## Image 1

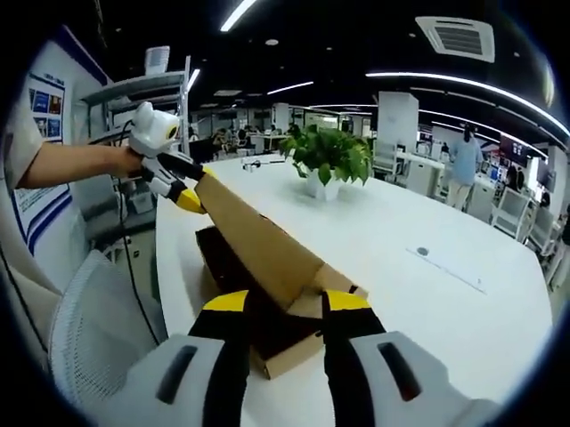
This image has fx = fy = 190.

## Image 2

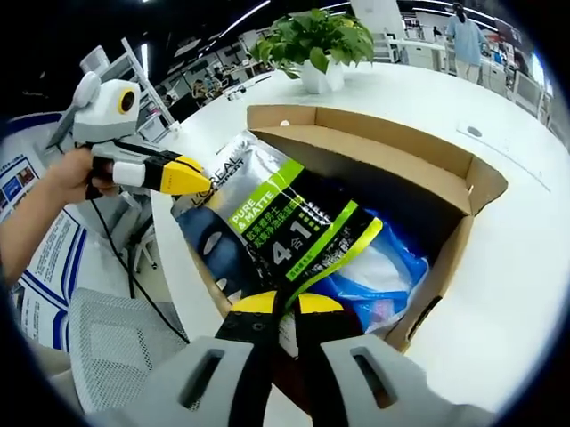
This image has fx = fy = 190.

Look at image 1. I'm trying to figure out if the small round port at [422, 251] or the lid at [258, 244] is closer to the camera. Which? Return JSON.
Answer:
{"answer": "lid"}
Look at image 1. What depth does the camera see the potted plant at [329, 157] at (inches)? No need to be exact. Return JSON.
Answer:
{"answer_in": 25}
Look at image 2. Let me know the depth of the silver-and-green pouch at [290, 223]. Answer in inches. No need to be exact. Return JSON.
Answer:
{"answer_in": 5}
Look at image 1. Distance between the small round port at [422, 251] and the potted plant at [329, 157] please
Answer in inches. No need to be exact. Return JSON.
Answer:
{"answer_in": 17}
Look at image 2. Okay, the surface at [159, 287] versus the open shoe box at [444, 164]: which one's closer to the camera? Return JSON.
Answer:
{"answer": "open shoe box at [444, 164]"}
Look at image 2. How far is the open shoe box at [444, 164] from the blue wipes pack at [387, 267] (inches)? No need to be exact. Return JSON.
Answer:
{"answer_in": 7}
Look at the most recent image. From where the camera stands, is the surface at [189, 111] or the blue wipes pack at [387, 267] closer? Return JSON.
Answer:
{"answer": "blue wipes pack at [387, 267]"}
